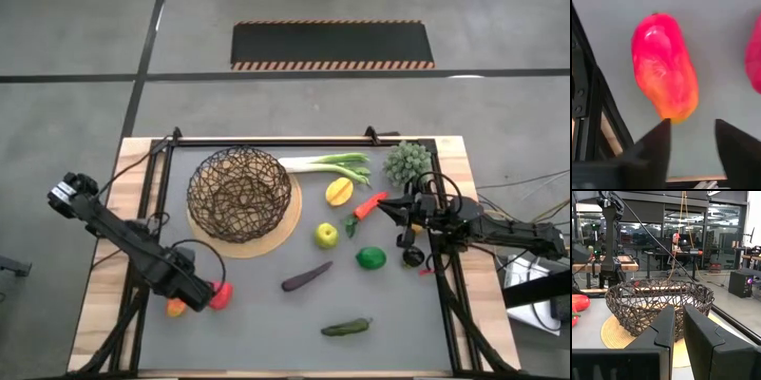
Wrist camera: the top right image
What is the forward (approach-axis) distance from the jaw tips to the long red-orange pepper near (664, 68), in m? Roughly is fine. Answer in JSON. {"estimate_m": 0.05}
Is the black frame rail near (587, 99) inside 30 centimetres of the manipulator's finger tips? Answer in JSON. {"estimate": true}
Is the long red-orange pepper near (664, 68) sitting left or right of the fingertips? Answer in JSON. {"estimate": "left"}
